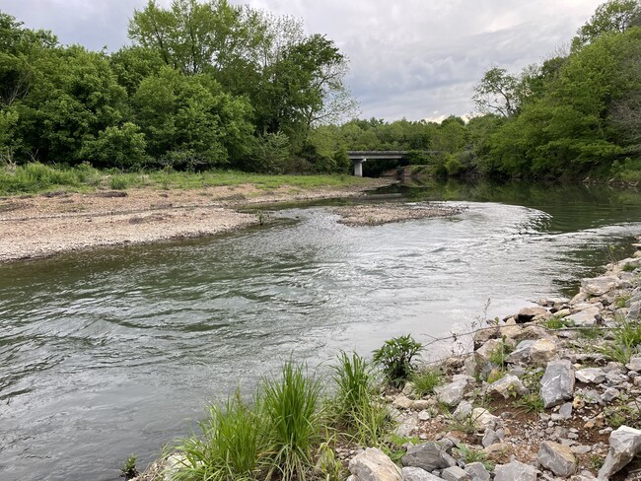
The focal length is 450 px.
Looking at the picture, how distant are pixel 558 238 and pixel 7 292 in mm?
20255

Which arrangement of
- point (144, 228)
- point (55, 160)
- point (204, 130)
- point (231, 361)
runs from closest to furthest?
1. point (231, 361)
2. point (144, 228)
3. point (55, 160)
4. point (204, 130)

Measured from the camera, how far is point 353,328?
9.44m

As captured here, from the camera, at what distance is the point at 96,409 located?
6398mm

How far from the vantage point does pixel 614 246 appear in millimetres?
16422

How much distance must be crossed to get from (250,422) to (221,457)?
436 mm

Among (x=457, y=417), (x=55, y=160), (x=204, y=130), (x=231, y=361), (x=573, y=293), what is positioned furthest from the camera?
(x=204, y=130)

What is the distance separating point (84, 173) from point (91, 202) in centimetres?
839

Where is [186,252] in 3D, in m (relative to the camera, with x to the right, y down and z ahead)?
(-5.32, 0.49, 17.84)

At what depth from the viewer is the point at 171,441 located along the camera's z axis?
5492 millimetres

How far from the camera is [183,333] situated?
30.5ft

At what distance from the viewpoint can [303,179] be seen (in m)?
53.5

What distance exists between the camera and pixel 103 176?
36438 millimetres

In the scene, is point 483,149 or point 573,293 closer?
point 573,293

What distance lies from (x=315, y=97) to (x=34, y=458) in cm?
6138

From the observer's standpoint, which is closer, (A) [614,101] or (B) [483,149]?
(A) [614,101]

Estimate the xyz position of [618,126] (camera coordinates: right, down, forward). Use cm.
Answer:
(3085, -1178, 4638)

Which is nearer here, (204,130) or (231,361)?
(231,361)

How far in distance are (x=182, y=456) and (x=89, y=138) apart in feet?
141

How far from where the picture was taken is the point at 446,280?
1311 centimetres

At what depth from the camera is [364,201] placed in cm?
3991

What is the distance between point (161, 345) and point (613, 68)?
54.2m

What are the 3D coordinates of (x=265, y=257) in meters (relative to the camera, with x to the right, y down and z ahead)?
(-2.05, 0.65, 16.78)
